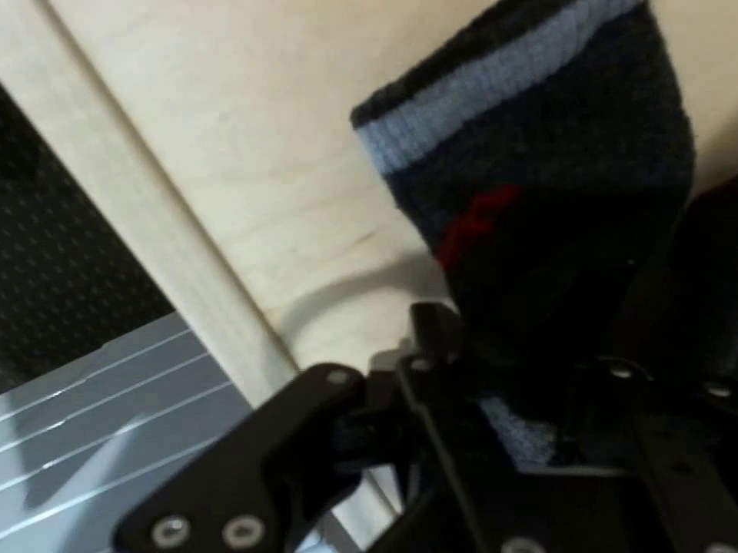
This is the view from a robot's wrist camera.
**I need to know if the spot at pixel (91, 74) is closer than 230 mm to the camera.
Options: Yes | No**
Yes

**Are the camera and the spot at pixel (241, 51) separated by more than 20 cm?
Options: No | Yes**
No

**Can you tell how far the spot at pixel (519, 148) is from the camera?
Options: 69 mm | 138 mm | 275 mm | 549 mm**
138 mm

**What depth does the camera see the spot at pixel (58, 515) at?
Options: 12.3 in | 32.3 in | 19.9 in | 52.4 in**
19.9 in

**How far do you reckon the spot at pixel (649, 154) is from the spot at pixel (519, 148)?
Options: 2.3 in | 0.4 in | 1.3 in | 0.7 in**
1.3 in

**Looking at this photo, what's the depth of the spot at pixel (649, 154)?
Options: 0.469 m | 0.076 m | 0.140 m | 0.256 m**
0.140 m

